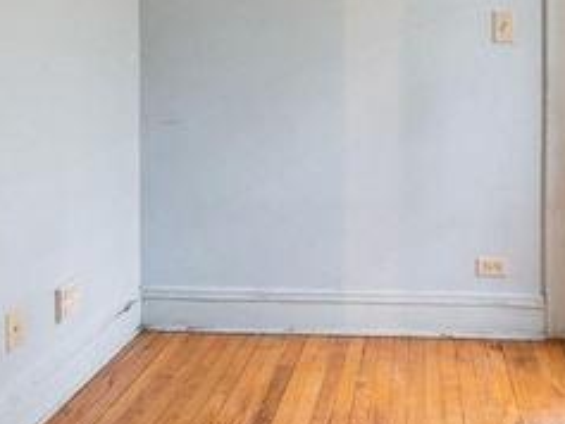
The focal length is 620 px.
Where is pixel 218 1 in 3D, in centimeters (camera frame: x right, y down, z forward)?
(-25, -87, 249)

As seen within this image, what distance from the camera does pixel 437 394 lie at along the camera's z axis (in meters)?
2.17

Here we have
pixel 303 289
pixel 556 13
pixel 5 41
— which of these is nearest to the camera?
pixel 5 41

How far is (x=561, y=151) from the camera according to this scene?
91.9 inches

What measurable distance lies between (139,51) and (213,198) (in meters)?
0.68

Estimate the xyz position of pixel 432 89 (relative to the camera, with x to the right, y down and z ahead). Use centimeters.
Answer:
(61, -50, 240)

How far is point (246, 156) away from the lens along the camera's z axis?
2.61 meters

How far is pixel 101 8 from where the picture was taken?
2303 millimetres

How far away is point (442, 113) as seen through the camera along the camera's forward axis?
2.41m

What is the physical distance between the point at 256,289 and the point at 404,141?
0.86 metres

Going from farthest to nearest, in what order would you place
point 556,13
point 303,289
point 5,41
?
point 303,289
point 556,13
point 5,41

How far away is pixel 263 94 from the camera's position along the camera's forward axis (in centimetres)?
254

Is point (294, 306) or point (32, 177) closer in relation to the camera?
point (32, 177)

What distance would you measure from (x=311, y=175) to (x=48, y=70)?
3.46ft

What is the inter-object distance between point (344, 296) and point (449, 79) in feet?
3.22

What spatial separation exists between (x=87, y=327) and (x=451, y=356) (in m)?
1.33

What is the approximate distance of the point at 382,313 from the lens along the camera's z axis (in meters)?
2.61

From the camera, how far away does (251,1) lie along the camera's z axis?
2.47m

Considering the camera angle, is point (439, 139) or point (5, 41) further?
point (439, 139)

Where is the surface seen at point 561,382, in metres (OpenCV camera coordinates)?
(0.98, 0.58, 2.19)

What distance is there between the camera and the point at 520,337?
8.24 ft

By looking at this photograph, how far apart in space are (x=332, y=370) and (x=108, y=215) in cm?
102
